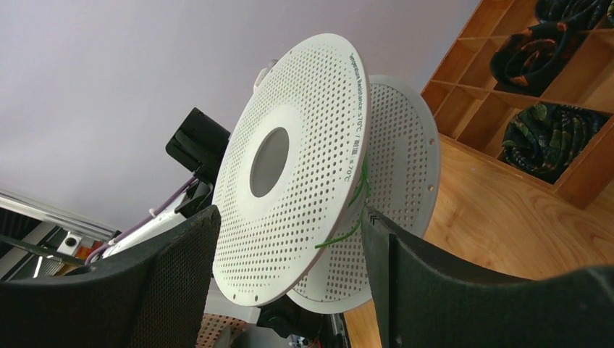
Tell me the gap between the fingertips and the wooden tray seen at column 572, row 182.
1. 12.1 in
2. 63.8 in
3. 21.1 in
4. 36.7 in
1. 12.1 in
